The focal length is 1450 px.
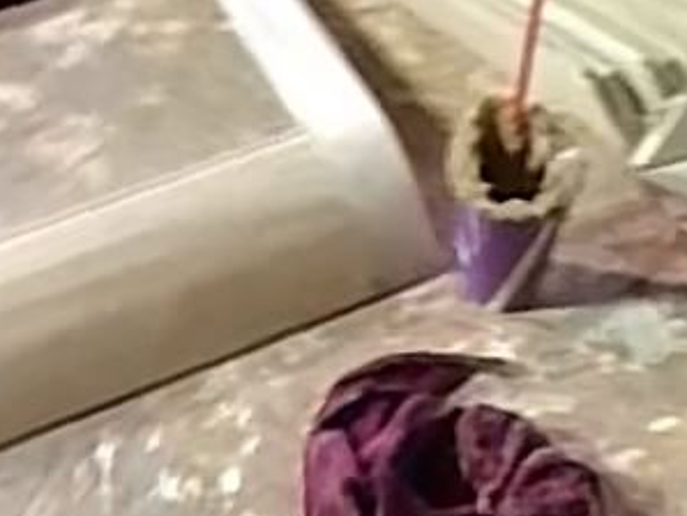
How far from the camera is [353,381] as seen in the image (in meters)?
0.923

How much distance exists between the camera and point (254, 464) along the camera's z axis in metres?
0.910

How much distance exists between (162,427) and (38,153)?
0.231 m

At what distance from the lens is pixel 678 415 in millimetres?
938

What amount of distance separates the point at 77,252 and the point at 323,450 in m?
0.208

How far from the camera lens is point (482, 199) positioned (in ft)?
2.879

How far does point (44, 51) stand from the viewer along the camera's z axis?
3.515ft

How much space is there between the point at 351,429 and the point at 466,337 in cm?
13.0

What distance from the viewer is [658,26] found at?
1.050 m

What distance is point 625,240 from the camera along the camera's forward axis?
1.000m

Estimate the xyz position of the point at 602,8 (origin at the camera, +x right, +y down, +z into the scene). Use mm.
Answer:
(190, -182, 1067)

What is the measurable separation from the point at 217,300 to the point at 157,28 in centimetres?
27.2

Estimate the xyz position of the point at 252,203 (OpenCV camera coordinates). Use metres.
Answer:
(-0.058, -0.034, 0.934)

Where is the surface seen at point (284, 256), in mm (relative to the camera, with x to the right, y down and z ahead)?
(-36, -1, 904)

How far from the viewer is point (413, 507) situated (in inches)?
32.88

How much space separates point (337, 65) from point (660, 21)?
0.786 feet

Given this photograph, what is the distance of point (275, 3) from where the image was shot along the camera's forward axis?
1.057 m

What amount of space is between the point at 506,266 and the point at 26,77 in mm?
378
